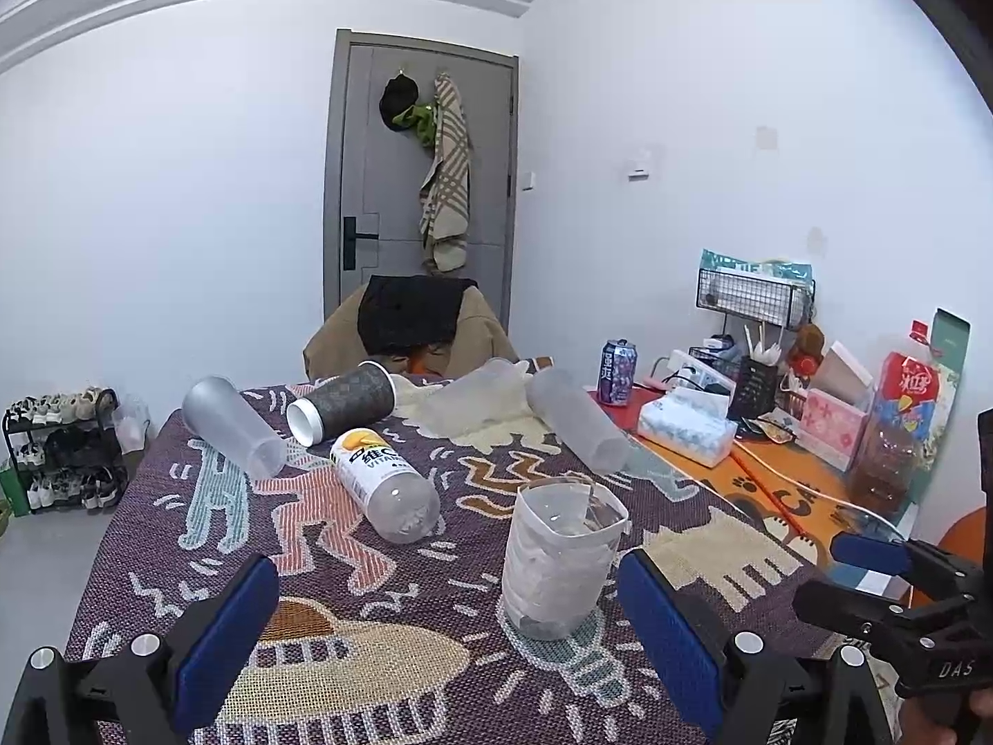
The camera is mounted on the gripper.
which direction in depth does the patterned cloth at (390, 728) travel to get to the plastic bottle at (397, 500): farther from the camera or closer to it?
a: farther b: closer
a
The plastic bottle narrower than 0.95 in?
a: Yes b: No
b
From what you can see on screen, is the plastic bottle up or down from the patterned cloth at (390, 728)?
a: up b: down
a
